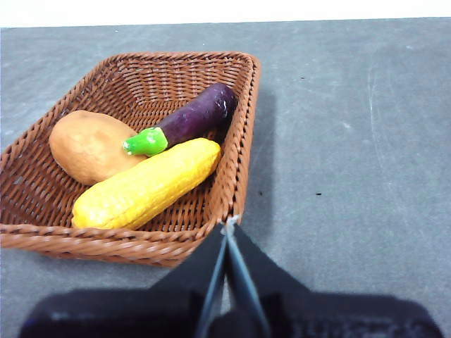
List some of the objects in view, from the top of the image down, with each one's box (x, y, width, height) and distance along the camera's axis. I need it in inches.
brown wicker basket: [0, 51, 260, 215], 15.8 in
purple eggplant: [123, 82, 114, 74], 12.3 in
yellow corn cob: [72, 138, 148, 92], 8.7 in

